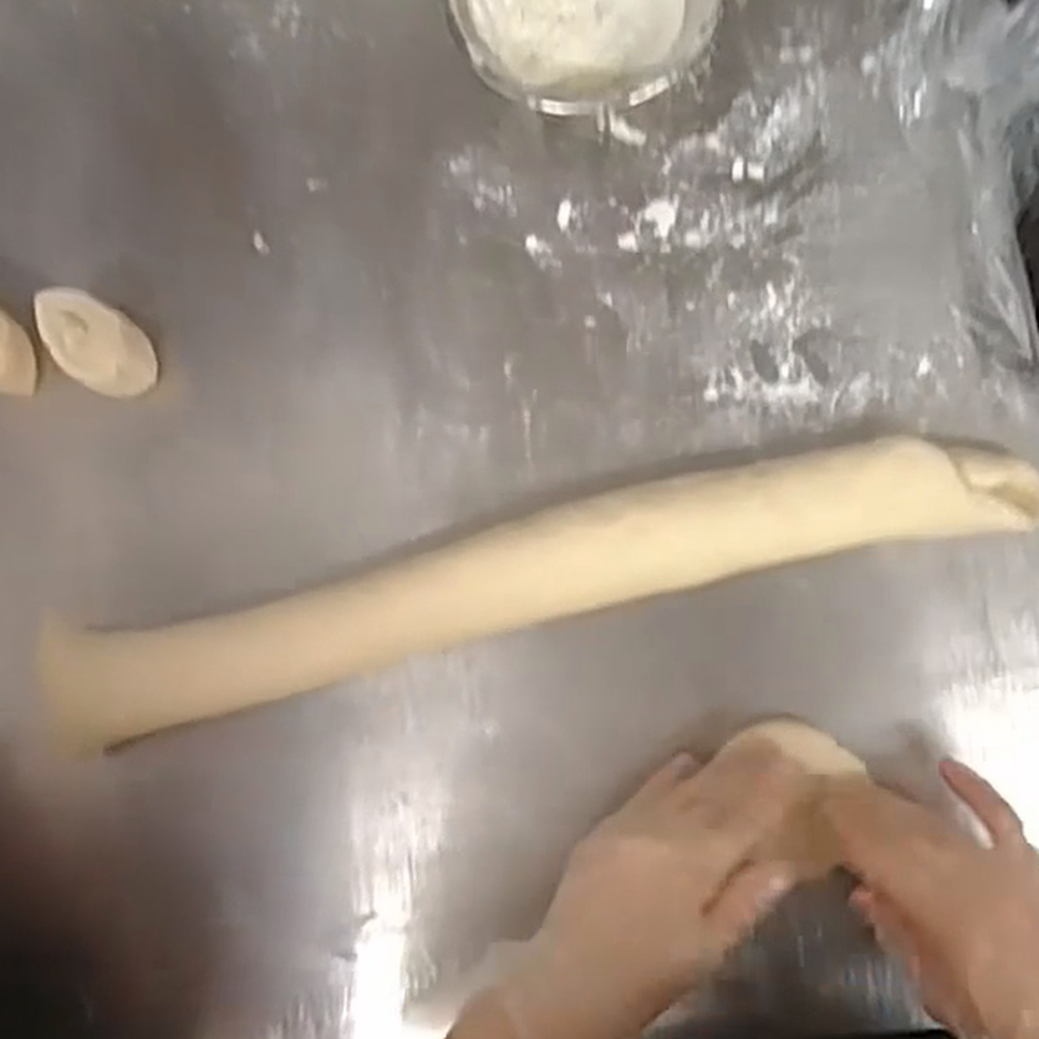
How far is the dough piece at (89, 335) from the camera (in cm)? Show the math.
Edges: (33, 307), (158, 383)
Real size: about 8.2 cm
Size in the image = sqrt((158 - 33)^2 + (383 - 307)^2) = 146 px
Focal length: about 1020 px
Depth = focal length * real size / size in the image = 1020 * 8.2 / 146 = 57.3 cm
